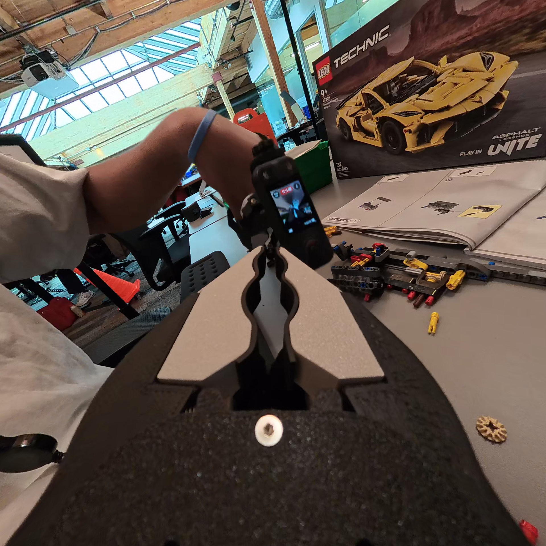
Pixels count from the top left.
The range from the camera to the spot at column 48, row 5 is 318.4 cm.
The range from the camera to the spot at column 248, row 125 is 135.4 cm.
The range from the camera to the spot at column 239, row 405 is 18.7 cm.
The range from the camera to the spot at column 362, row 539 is 3.7 cm.
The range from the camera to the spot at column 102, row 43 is 365.8 cm.
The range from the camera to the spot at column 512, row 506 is 10.9 cm.
